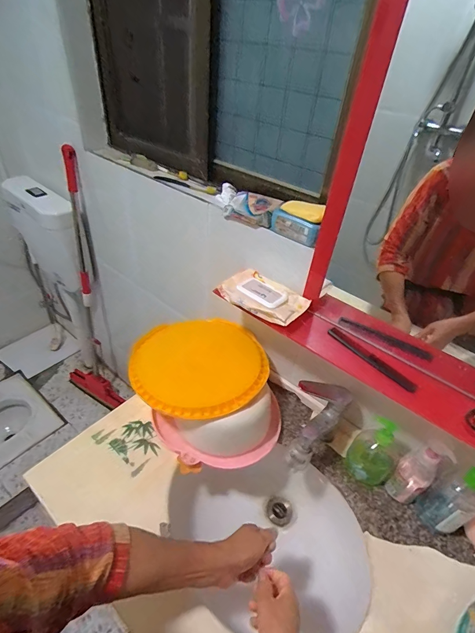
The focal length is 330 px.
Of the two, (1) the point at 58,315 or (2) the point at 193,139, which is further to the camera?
(1) the point at 58,315

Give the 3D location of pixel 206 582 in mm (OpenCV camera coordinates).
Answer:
(-43, 371, 459)

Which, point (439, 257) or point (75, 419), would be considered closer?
point (439, 257)

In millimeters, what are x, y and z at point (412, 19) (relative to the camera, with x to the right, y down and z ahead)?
(764, -1298, 1444)

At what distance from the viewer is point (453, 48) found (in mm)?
1518

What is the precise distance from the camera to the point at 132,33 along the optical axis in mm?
804

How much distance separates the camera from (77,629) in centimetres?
106.5

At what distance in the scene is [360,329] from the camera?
2.057 ft

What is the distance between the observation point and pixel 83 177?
3.479 ft

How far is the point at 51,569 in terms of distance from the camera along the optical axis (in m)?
0.335

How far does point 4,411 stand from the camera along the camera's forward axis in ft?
5.143

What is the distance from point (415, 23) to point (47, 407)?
243.5 cm

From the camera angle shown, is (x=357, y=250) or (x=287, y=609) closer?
(x=287, y=609)

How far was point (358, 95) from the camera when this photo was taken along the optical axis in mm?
453

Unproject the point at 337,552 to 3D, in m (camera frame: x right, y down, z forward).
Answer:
(0.205, 0.483, 0.676)

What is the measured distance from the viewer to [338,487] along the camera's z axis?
67.1cm

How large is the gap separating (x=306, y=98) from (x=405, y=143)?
1.560 metres

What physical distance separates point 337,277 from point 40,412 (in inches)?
77.04

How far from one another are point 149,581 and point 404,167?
2076 millimetres

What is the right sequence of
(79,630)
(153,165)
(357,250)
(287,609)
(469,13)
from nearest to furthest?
(287,609), (153,165), (79,630), (469,13), (357,250)

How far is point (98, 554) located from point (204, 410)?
29.3 centimetres

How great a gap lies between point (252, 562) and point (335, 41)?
2.691 ft

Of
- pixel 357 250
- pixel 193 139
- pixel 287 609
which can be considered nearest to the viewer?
pixel 287 609
